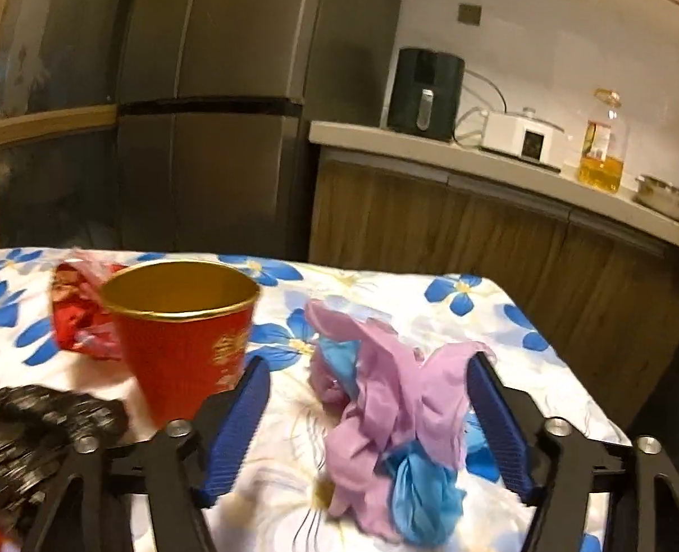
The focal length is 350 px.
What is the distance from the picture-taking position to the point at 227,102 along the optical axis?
70.2 cm

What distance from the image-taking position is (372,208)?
31.75 inches

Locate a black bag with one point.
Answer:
[31, 440]

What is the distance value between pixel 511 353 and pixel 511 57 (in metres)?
1.185

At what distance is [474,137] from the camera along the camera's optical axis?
1.038m

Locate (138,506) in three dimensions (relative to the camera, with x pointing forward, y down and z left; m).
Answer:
(0.116, 0.109, 0.100)

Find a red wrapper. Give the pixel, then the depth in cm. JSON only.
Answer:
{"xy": [78, 319], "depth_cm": 15.9}

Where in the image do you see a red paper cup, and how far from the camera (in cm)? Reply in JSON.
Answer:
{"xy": [182, 333], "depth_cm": 12.9}

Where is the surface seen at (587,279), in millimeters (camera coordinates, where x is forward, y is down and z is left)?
(652, 8, -580)

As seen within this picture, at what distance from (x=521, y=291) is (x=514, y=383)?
0.555 metres

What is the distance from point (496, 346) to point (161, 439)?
307 millimetres

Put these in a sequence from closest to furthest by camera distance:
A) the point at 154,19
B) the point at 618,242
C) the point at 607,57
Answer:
the point at 618,242, the point at 154,19, the point at 607,57

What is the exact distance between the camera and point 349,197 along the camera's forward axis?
81.7cm

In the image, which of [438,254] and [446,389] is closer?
[446,389]

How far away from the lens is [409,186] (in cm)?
75.2

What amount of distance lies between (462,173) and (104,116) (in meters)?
1.141

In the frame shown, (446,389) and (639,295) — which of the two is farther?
(639,295)

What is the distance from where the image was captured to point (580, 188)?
584mm

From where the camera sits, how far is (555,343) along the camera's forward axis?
29.03 inches

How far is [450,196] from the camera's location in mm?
723
